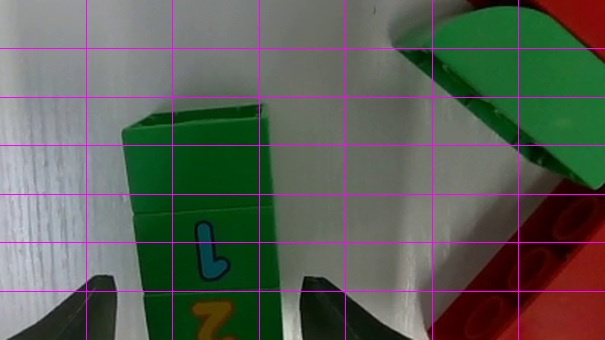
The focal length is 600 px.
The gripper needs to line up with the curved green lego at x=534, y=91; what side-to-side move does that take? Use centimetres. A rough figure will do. Close to 7 centimeters right.
